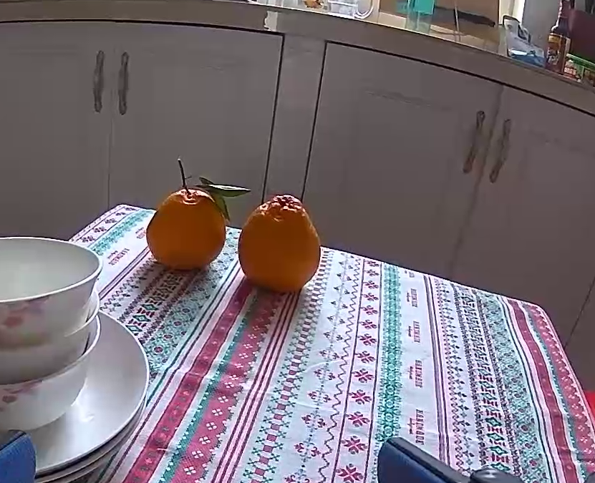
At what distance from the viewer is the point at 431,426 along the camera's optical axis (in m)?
0.39

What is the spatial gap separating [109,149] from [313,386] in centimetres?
95.7

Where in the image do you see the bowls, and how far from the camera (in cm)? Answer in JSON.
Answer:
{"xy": [6, 319], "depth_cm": 21.9}

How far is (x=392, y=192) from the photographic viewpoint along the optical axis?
1173 millimetres

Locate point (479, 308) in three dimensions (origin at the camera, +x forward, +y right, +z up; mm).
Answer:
(592, 213, -71)

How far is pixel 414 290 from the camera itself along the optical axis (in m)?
0.59

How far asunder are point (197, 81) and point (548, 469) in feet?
3.29

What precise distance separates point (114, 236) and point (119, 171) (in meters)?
0.69

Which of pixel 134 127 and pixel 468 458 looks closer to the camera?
pixel 468 458

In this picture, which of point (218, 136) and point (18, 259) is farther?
point (218, 136)

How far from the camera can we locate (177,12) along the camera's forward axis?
1034 mm

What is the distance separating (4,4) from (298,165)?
2.598ft

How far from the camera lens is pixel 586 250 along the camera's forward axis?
45.95 inches

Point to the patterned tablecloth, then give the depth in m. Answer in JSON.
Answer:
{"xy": [298, 398], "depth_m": 0.387}

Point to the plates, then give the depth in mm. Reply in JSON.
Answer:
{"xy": [112, 391], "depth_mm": 308}

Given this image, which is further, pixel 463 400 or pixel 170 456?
pixel 463 400

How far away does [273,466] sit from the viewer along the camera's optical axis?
1.048 ft

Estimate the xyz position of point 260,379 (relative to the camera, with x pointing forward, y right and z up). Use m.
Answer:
(0.401, -0.027, -0.106)

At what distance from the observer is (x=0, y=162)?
1208 millimetres

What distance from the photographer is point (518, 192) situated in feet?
3.74
